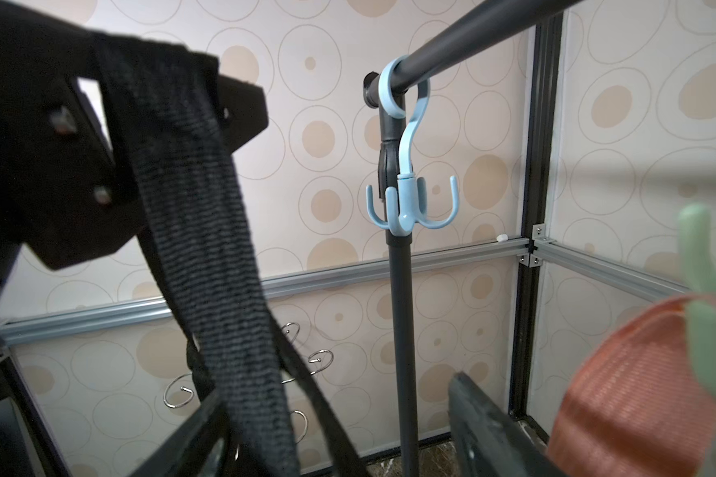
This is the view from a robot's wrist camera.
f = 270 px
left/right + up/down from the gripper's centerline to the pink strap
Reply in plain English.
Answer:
Needs 0.095m to the right and 0.005m down to point at the pink strap.
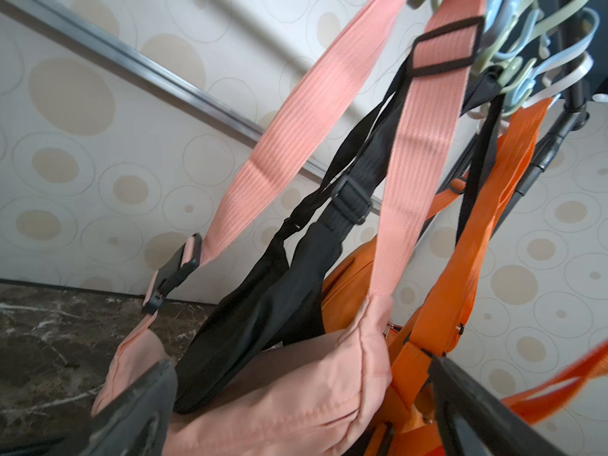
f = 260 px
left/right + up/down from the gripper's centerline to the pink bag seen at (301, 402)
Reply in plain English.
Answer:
Needs 0.000m to the left and 0.086m down to point at the pink bag.
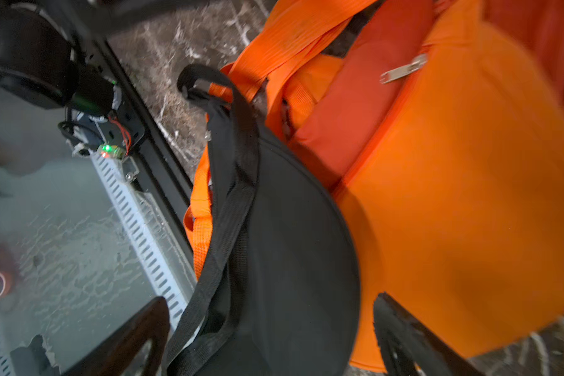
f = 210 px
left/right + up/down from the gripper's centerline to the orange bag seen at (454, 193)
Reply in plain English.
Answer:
Needs 0.140m to the right and 0.011m up to point at the orange bag seen at (454, 193).
